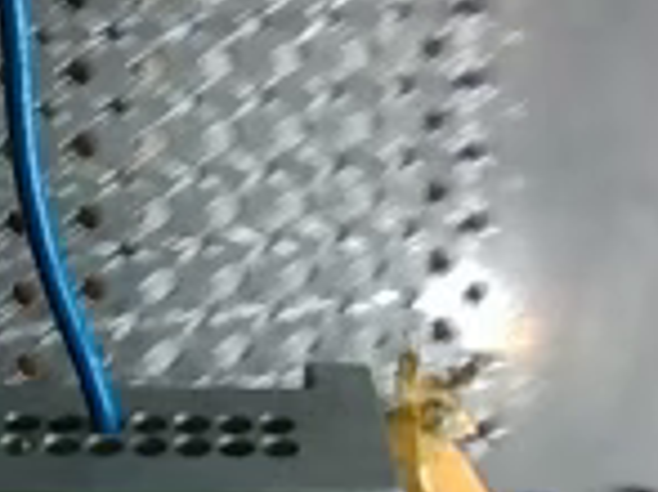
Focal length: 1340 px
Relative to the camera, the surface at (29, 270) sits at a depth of 14.6 in.
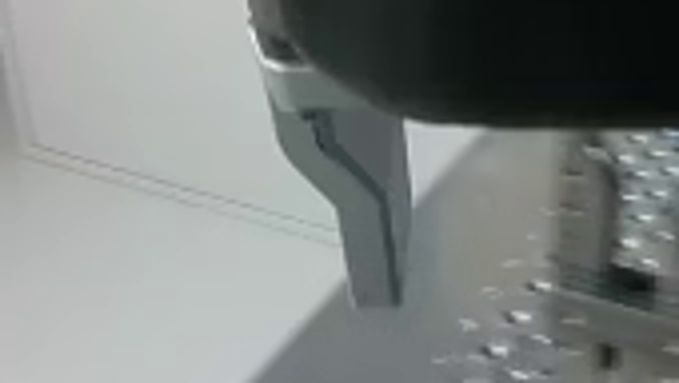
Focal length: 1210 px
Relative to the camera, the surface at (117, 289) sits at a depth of 60.9 in.
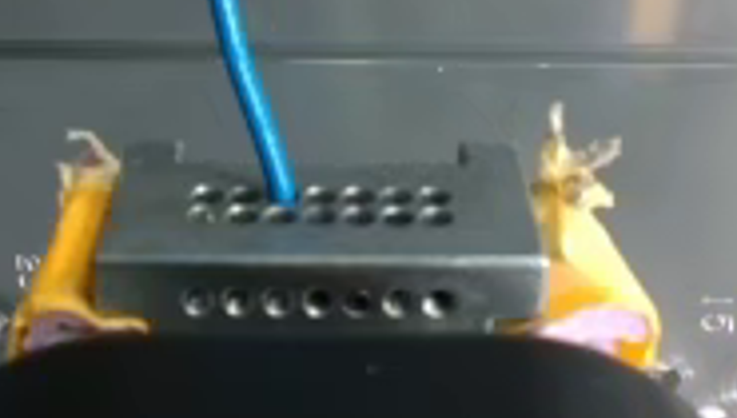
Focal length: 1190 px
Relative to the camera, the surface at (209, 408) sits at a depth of 3.2 in.
